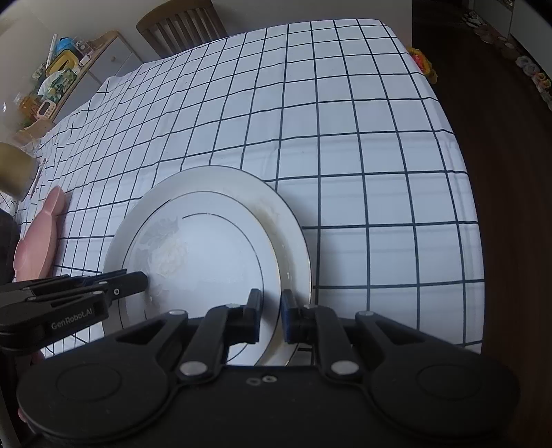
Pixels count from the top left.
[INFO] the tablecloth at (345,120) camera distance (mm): 231
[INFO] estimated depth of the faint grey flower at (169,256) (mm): 194
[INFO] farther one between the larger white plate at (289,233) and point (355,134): point (355,134)
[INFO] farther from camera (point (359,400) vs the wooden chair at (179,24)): wooden chair at (179,24)
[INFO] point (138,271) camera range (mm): 188
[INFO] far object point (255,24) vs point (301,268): point (255,24)
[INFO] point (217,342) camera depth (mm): 71
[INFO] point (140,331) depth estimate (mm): 76
